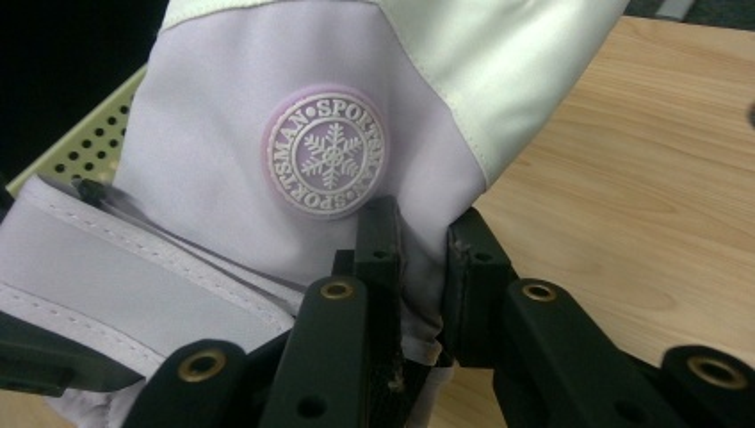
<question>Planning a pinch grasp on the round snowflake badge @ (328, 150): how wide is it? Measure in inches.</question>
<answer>Looks like 1.1 inches.</answer>
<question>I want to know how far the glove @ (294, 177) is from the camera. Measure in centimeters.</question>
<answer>The depth is 9.0 centimeters.</answer>
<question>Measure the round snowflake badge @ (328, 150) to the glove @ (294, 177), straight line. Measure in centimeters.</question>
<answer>roughly 1.0 centimeters</answer>
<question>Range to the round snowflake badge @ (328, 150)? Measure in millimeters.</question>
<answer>Estimated at 89 millimeters.</answer>
